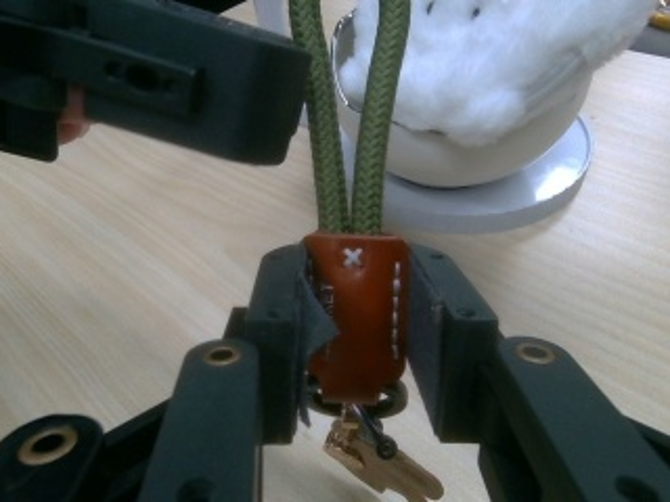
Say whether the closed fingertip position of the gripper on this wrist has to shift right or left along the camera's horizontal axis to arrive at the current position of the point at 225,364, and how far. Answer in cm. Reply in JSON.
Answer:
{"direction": "left", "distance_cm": 1.8}

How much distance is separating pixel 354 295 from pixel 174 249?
0.21m

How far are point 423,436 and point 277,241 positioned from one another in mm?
133

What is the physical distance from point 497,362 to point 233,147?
63 millimetres

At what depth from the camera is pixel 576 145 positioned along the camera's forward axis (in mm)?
290

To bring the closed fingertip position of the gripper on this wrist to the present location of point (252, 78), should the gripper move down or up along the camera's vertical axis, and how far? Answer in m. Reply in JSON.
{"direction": "up", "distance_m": 0.040}

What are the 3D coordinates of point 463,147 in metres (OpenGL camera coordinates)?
(0.059, 0.048, -0.213)

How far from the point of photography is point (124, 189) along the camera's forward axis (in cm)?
30.6

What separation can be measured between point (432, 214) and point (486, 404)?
19.5 cm

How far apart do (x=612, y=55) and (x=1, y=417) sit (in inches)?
11.51

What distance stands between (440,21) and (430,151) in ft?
0.19

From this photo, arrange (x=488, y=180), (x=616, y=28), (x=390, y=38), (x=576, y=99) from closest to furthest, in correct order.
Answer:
(x=390, y=38) < (x=616, y=28) < (x=576, y=99) < (x=488, y=180)

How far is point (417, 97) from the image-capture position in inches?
7.80

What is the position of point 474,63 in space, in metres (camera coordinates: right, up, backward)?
(0.054, 0.073, -0.178)

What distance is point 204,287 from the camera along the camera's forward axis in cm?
24.6

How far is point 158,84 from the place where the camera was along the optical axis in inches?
3.40

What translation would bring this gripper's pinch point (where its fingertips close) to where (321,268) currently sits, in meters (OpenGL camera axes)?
(-0.005, 0.003, 0.029)

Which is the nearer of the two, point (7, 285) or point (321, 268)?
point (321, 268)

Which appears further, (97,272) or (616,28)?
(97,272)

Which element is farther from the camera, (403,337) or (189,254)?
(189,254)

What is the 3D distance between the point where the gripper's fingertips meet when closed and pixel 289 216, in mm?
172

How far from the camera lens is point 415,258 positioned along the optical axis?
0.281 feet

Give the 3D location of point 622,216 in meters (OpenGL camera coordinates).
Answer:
(0.163, 0.020, -0.266)

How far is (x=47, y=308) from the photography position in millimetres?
241

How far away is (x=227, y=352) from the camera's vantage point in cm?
6.6

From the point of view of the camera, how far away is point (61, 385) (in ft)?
0.69

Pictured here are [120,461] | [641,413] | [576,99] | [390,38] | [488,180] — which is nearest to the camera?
[120,461]
